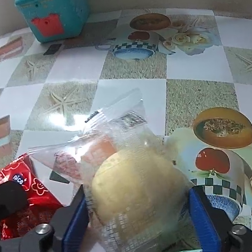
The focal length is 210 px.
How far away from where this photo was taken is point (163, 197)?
106mm

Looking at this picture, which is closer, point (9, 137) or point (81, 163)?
point (81, 163)

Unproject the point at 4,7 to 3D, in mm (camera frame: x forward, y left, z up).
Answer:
(281, 223, 215)

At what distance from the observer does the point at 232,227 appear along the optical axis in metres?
0.071

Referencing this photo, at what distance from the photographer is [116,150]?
11.6 cm

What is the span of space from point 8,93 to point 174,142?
0.202 meters

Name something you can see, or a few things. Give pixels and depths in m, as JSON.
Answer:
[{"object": "patterned tablecloth", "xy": [135, 72], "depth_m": 0.205}, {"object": "teal box", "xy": [51, 14], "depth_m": 0.222}]

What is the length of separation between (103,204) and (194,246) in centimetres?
6.9

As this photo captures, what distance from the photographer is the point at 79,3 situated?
0.240 metres

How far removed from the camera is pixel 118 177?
107 millimetres

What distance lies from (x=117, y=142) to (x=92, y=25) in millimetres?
224

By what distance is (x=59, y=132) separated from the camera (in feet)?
0.590

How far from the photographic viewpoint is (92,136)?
125 mm

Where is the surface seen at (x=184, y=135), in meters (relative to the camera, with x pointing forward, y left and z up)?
(0.160, -0.046, -0.007)

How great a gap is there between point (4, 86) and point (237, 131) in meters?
0.271

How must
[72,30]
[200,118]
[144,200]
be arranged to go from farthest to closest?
[72,30]
[200,118]
[144,200]

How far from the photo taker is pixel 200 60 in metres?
0.202

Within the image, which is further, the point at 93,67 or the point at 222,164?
the point at 93,67
